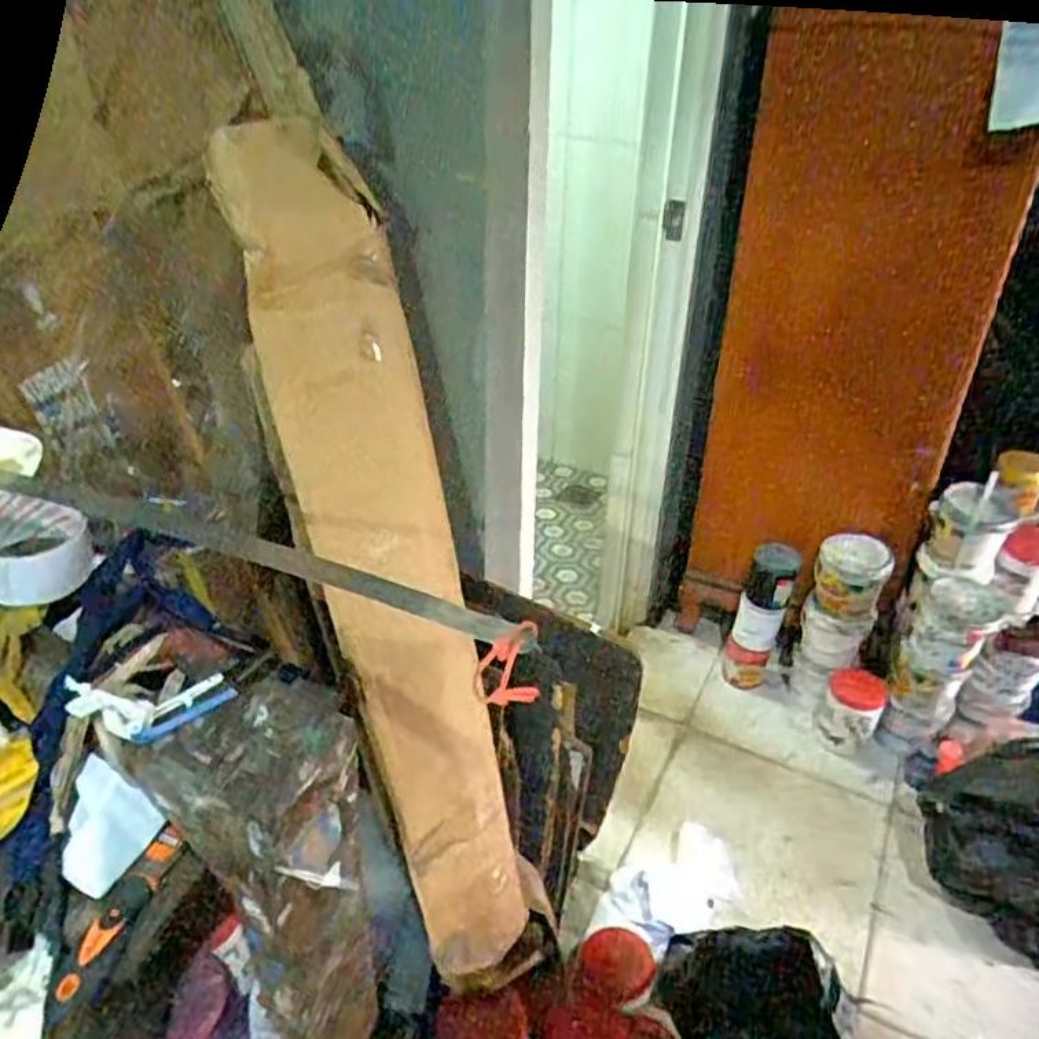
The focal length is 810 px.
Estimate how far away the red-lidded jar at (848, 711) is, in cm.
159.7
